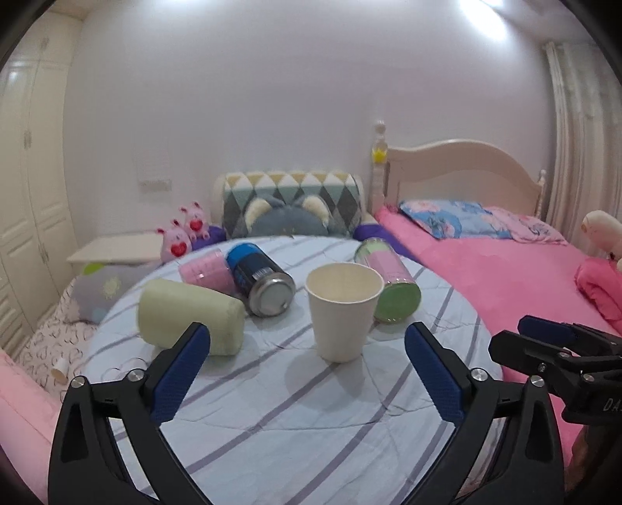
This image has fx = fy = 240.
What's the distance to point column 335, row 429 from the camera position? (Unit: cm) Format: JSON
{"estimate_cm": 15.9}

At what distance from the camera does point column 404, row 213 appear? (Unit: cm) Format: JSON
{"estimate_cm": 121.2}

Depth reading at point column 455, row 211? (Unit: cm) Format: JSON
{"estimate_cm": 113.1}

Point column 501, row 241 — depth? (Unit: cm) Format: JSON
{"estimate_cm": 94.1}

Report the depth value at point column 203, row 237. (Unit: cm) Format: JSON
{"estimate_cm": 92.0}

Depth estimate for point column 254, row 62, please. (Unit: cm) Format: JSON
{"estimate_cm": 95.0}

